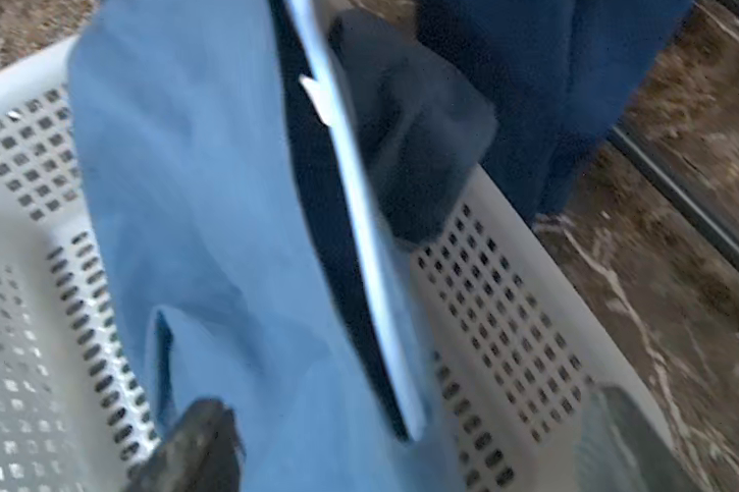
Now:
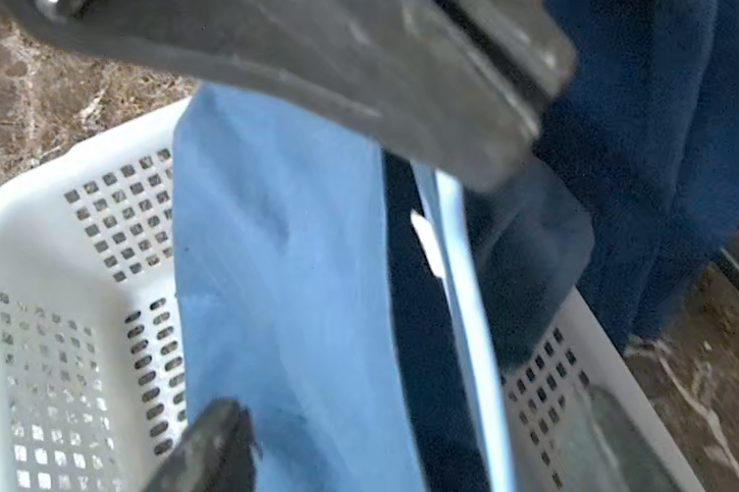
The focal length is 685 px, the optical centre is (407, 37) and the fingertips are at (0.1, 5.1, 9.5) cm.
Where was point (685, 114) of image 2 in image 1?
[568, 0]
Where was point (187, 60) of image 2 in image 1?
out of view
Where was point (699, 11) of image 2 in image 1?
out of view
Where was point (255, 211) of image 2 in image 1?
[159, 116]
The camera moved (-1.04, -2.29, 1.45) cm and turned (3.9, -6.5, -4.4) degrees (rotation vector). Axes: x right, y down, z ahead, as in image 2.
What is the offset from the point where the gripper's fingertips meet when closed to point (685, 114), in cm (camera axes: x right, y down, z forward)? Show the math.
In image 1: (568, 0)
Lens distortion: small, but non-square pixels can throw off triangulation
Depth ~ 31.3 cm
Right of the camera ~ 12.7 cm
Down from the camera ~ 3.3 cm
Offset = (right, down, depth) - fingertips = (12.7, 3.3, 31.3) - (0.1, 5.1, 9.5) = (12.6, -1.8, 21.8) cm
Is that point where the fingertips would close? no
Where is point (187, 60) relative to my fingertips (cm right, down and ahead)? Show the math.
In image 1: out of view, so can't triangulate
Depth ~ 9.4 cm
Right of the camera = (x - centre x) * depth / focal length = (187 - 407) * 9.4 / 685 = -3.0 cm
Down from the camera = (y - centre y) * depth / focal length = (60 - 37) * 9.4 / 685 = 0.3 cm
Offset = (right, down, depth) - fingertips = (-3.0, 0.3, 9.4) - (0.1, 5.1, 9.5) = (-3.1, -4.8, -0.1) cm
Is that point where the fingertips would close? no
